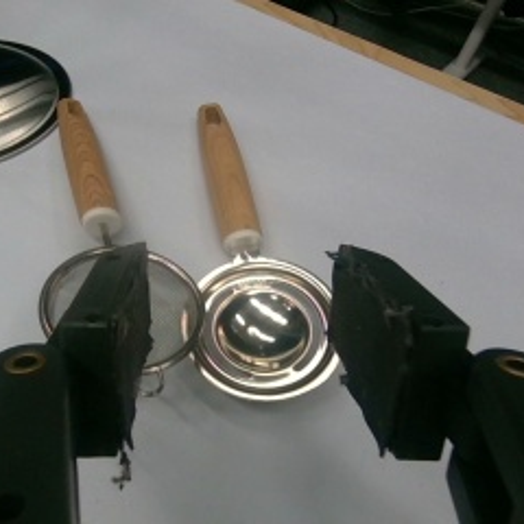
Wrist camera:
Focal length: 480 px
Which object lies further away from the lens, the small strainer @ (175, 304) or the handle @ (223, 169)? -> the handle
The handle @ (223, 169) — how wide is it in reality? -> ~22 mm
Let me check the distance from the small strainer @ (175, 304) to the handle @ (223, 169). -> ~88 mm
